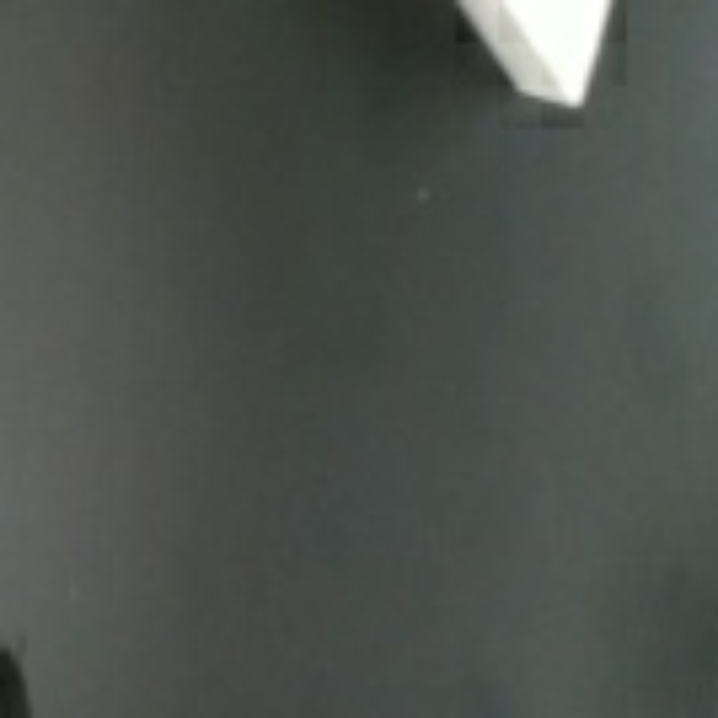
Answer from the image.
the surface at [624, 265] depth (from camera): 17.4 cm
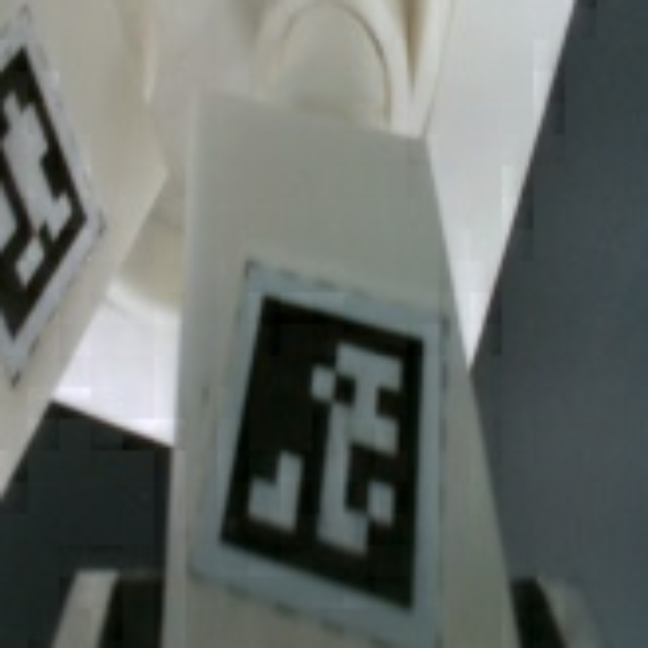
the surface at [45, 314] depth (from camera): 10.0 cm
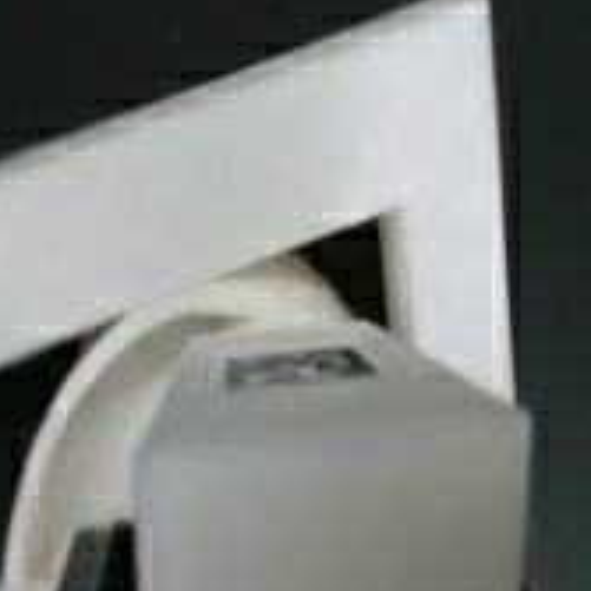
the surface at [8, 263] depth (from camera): 11.0 cm
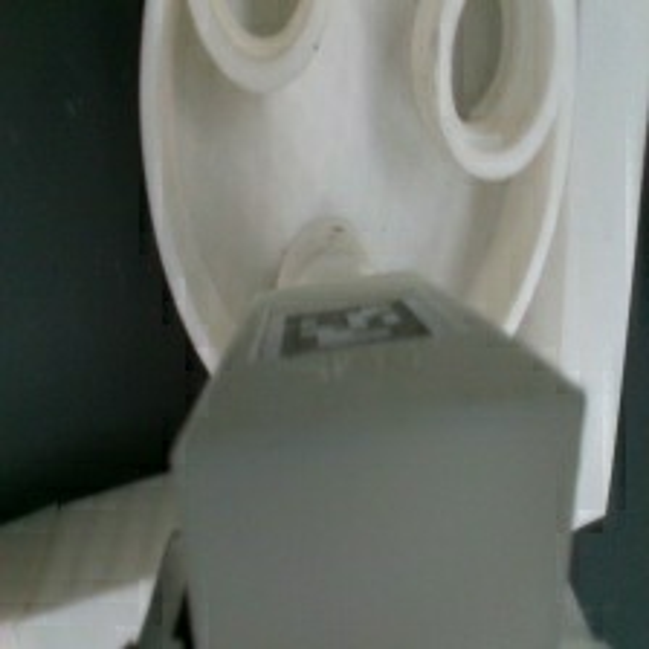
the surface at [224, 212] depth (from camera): 12.6 cm
